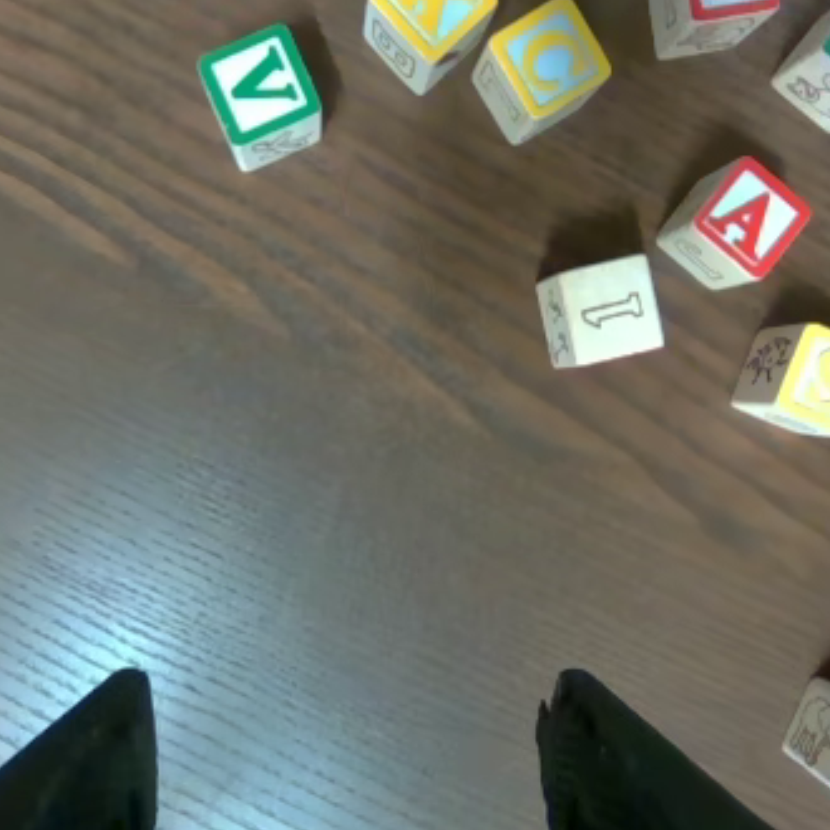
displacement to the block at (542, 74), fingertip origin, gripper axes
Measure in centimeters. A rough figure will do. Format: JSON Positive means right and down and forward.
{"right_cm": 6, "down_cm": -6, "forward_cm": 20}
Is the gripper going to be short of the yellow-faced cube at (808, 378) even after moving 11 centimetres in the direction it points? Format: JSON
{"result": true}
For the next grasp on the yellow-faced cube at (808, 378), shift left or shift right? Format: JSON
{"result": "right"}
